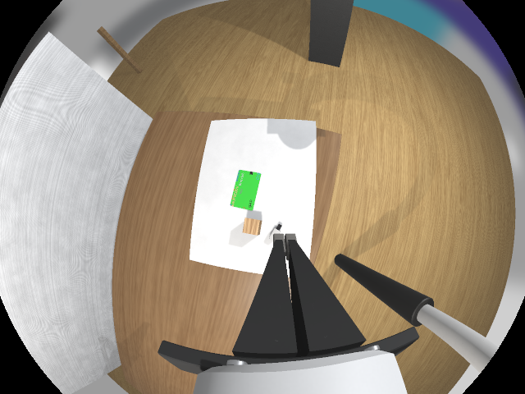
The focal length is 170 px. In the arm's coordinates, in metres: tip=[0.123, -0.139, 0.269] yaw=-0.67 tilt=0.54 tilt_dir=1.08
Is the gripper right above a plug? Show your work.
Plug: at (275, 231)
Going straight down, the gripper lands at: (286, 229)
Gap right in the picture ≈ -0.023 m
Gap up in the picture ≈ -0.003 m
Picture right, in the arm's axes = (cos(yaw), sin(yaw)) = (cos(-0.67), sin(-0.67)) = (0.784, -0.621)
Picture up, in the arm's axes = (-sin(yaw), cos(yaw)) = (0.621, 0.784)
Move = gap right × picture right + gap up × picture up = -0.023 × (0.784, -0.621) + (-0.003) × (0.621, 0.784) = (-0.020, 0.012) m
Goal = tip + move = (0.123, -0.139) + (-0.020, 0.012) = (0.103, -0.127) m
Distance to move = √((-0.020)² + 0.012²) = 0.023 m
Lined up (within 0.02 m)? 0.023 ≥ 0.02, so no
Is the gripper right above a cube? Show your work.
Cube: at (252, 226)
Going straight down, the gripper lands at: (286, 229)
Gap right in the picture ≈ -0.068 m
Gap up in the picture ≈ 0.005 m
Picture right, in the arm's axes = (cos(yaw), sin(yaw)) = (cos(-0.67), sin(-0.67)) = (0.784, -0.621)
Picture up, in the arm's axes = (-sin(yaw), cos(yaw)) = (0.621, 0.784)
Move = gap right × picture right + gap up × picture up = -0.068 × (0.784, -0.621) + 0.005 × (0.621, 0.784) = (-0.050, 0.046) m
Goal = tip + move = (0.123, -0.139) + (-0.050, 0.046) = (0.073, -0.093) m
Distance to move = √((-0.050)² + 0.046²) = 0.068 m
Lined up (within 0.02 m)? 0.068 ≥ 0.02, so no
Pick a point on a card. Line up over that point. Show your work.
Card: at (245, 190)
Going straight down, the gripper lands at: (286, 229)
Gap right in the picture ≈ -0.090 m
Gap up in the picture ≈ 0.087 m
Picture right, in the arm's axes = (cos(yaw), sin(yaw)) = (cos(-0.67), sin(-0.67)) = (0.784, -0.621)
Picture up, in the arm's axes = (-sin(yaw), cos(yaw)) = (0.621, 0.784)
Move = gap right × picture right + gap up × picture up = -0.090 × (0.784, -0.621) + 0.087 × (0.621, 0.784) = (-0.017, 0.124) m
Goal = tip + move = (0.123, -0.139) + (-0.017, 0.124) = (0.106, -0.015) m
Distance to move = √((-0.017)² + 0.124²) = 0.125 m
Lined up to begin with (within 0.02 m)? 0.125 ≥ 0.02, so no
